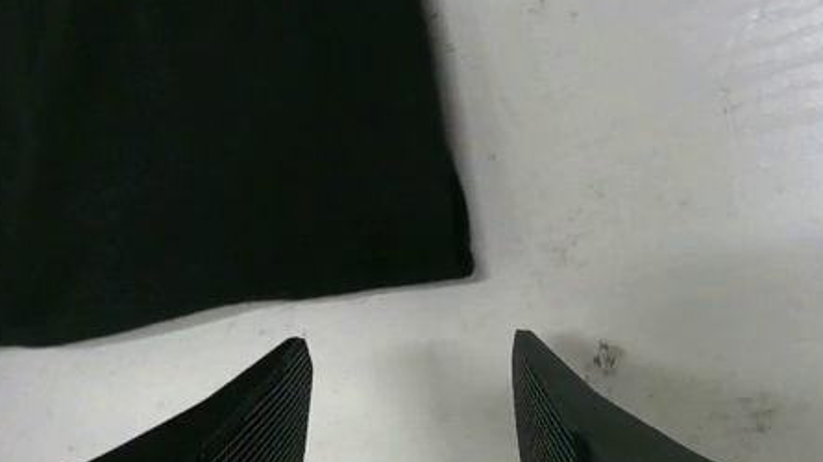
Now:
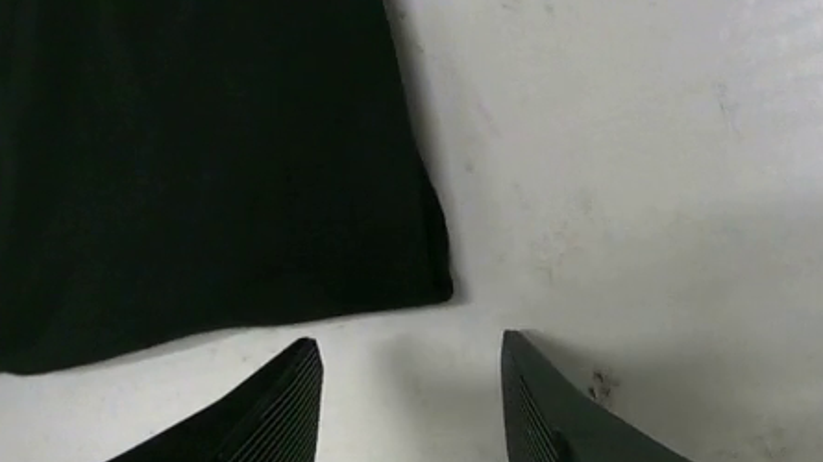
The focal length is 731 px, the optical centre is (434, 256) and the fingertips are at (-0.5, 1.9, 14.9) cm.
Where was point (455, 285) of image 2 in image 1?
[475, 263]
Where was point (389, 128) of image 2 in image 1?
[418, 118]
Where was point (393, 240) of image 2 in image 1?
[418, 221]
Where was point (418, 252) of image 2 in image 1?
[444, 230]
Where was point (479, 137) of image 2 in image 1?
[502, 129]
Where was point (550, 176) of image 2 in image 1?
[567, 166]
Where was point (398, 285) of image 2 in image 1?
[422, 262]
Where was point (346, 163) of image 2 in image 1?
[376, 149]
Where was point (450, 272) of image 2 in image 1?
[471, 251]
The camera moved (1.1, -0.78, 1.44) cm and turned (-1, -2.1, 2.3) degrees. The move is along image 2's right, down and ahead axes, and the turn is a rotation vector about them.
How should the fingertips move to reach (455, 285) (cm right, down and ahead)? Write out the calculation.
Same point in image 1: (475, 263)
Lens distortion: small
Corrected for the turn = (475, 263) rotated by (1, 2.1, -2.3) degrees = (502, 248)
Disparity in x = 502 - 455 = 47 px
Pixels from centre = 502 - 434 = 68 px
Depth = (focal length * move right - pixels from centre * move ahead) / disparity = (731 * 1.1 - 68 * 1.44) / 47 = (804.1 - 97.92) / 47 = 706.18 / 47 = 15.0 cm
Right of the camera = (x - centre x) * depth / focal length = (455 - 434) * 15.0 / 731 = 0.4 cm
Down from the camera = (y - centre y) * depth / focal length = (285 - 256) * 15.0 / 731 = 0.6 cm
Offset = (right, down, depth) - fingertips = (0.4, 0.6, 15.0) - (-0.5, 1.9, 14.9) = (0.9, -1.3, 0.1) cm
If I closed now, would that point be between the fingertips? maybe
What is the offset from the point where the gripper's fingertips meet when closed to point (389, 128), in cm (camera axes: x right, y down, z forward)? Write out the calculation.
Same point in image 1: (418, 118)
Lens distortion: small
Corrected for the turn = (418, 118) rotated by (1, 2.1, -2.3) degrees = (439, 105)
Disparity in x = 439 - 389 = 50 px
Pixels from centre = 439 - 434 = 5 px
Depth = (focal length * move right - pixels from centre * move ahead) / disparity = (731 * 1.1 - 5 * 1.44) / 50 = (804.1 - 7.2) / 50 = 796.9 / 50 = 15.9 cm
Right of the camera = (x - centre x) * depth / focal length = (389 - 434) * 15.9 / 731 = -1.0 cm
Down from the camera = (y - centre y) * depth / focal length = (128 - 256) * 15.9 / 731 = -2.8 cm
Offset = (right, down, depth) - fingertips = (-1.0, -2.8, 15.9) - (-0.5, 1.9, 14.9) = (-0.5, -4.7, 1.0) cm
If I closed now, would that point be between the fingertips? no
